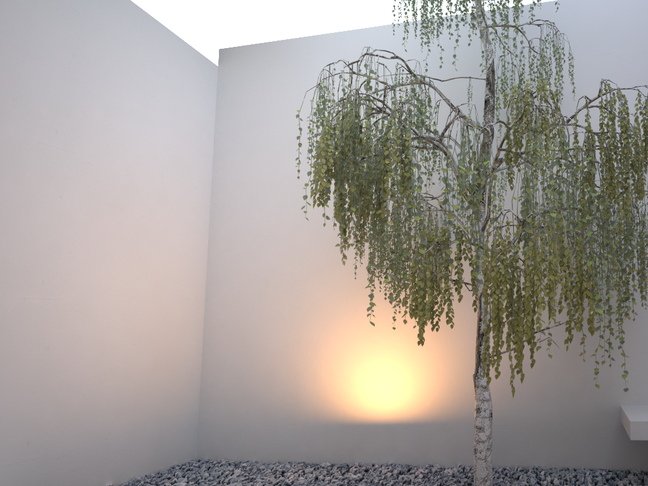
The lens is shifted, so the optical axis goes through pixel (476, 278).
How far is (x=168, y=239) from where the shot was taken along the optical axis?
3.91 m

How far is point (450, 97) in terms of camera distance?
13.3 feet

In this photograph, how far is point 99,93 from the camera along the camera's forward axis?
3.38 metres

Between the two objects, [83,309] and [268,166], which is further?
[268,166]

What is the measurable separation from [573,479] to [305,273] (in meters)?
2.48

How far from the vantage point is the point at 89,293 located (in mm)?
3268

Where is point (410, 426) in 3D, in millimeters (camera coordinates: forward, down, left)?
(3829, 1064, 436)

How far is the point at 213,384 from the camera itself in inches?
164

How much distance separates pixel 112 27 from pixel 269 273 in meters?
1.92

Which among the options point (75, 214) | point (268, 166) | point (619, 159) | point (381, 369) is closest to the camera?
point (619, 159)

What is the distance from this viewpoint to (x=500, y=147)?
2781mm

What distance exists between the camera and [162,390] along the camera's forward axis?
3.82 metres

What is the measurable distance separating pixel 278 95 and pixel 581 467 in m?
3.74

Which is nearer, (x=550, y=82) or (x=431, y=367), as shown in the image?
(x=550, y=82)

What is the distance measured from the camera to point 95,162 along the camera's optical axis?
333cm

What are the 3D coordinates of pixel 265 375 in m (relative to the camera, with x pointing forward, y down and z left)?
(4.10, 0.74, 1.59)

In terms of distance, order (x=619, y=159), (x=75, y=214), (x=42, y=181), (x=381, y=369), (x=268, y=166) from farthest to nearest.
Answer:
1. (x=268, y=166)
2. (x=381, y=369)
3. (x=75, y=214)
4. (x=42, y=181)
5. (x=619, y=159)

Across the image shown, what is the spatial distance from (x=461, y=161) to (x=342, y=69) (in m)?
2.42

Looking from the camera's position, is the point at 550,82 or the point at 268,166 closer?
the point at 550,82

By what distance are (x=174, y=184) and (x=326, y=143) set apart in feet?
6.78

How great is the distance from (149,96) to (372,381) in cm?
260

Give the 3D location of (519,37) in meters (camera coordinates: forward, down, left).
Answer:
(4.01, -1.82, -0.31)

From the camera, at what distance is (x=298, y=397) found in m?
4.02
